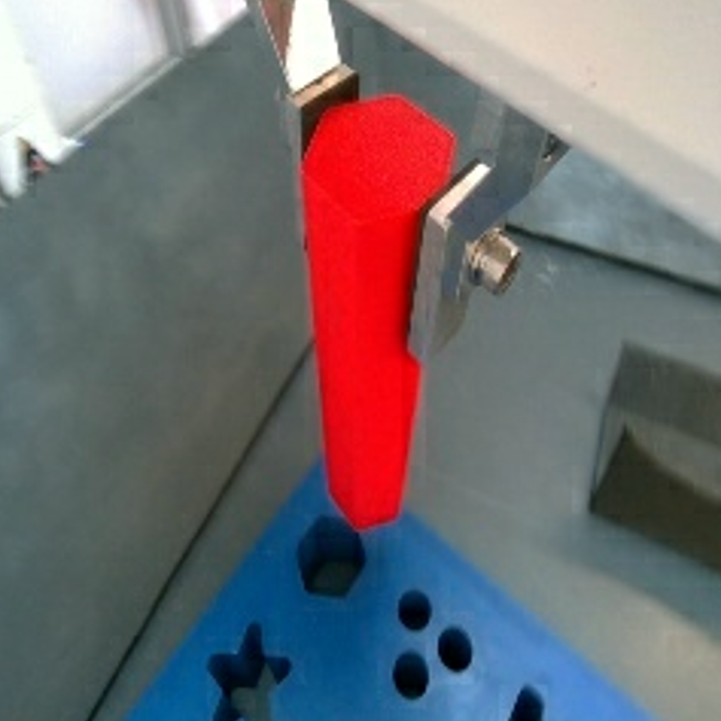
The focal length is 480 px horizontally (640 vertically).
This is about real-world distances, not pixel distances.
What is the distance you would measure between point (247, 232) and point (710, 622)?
39.7 centimetres

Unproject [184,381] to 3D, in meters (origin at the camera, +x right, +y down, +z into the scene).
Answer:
(-0.134, 0.012, 0.356)

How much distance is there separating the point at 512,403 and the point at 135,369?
297 millimetres

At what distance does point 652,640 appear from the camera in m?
0.301

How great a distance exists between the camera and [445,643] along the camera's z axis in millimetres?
268

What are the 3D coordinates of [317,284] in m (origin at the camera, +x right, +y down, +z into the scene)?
(-0.013, -0.017, 0.140)

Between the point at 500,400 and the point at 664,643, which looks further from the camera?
the point at 500,400

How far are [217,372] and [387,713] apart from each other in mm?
225

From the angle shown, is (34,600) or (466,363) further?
(466,363)

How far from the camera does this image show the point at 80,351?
31.2 centimetres

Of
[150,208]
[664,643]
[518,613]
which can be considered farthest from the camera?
[150,208]

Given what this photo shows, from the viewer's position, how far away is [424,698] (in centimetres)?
24.3

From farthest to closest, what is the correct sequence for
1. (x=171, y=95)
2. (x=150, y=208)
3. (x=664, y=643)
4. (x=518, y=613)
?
(x=171, y=95)
(x=150, y=208)
(x=664, y=643)
(x=518, y=613)

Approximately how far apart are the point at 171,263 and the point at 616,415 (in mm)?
361

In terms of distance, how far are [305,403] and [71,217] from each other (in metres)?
0.205

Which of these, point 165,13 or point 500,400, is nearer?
point 500,400

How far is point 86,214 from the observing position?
12.93 inches

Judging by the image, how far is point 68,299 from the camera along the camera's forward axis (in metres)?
0.312

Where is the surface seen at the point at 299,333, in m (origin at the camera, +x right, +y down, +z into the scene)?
(-0.056, -0.019, 0.434)

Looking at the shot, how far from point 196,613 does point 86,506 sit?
0.296ft

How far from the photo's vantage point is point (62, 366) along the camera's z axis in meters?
0.304

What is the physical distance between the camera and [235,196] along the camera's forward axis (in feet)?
1.345

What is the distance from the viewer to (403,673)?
264 millimetres
